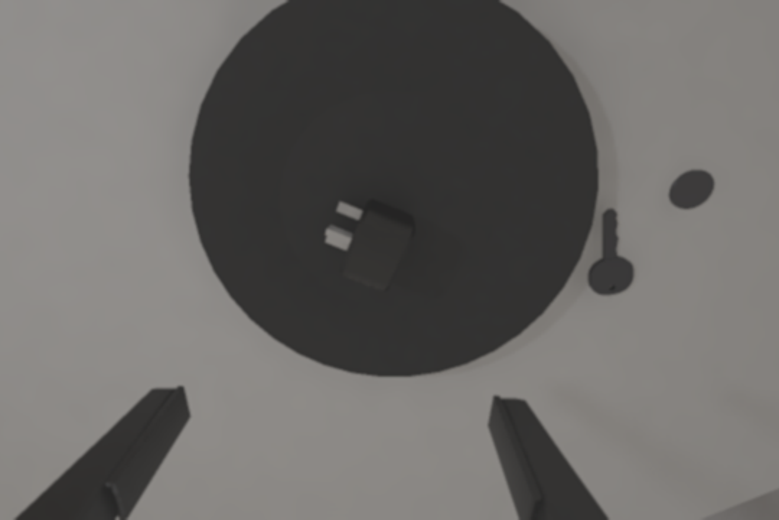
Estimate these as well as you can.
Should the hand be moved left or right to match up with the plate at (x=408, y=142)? right
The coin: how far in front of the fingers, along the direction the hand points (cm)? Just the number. 13.9
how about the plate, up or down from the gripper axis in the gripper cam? up
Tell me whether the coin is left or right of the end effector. right
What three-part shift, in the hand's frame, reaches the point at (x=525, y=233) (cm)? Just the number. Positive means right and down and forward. [10.2, -0.7, 13.6]
